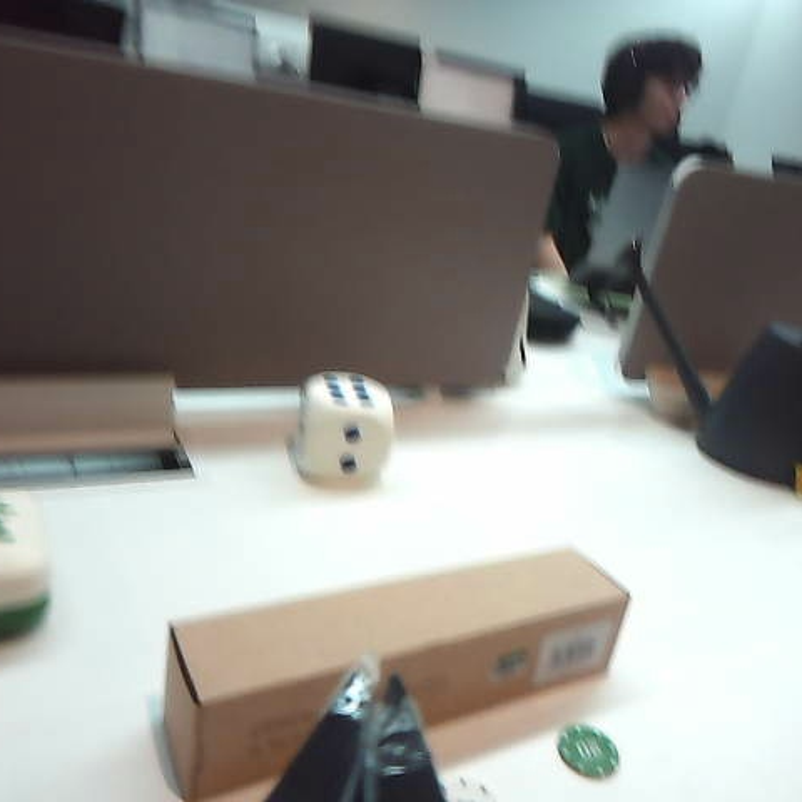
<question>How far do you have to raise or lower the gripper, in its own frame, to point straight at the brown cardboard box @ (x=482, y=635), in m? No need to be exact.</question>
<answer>Down 0.26 meters.</answer>
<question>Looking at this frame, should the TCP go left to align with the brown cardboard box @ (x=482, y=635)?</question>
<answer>No.</answer>
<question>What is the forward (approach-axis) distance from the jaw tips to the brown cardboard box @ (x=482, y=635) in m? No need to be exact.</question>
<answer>Around 0.26 meters.</answer>
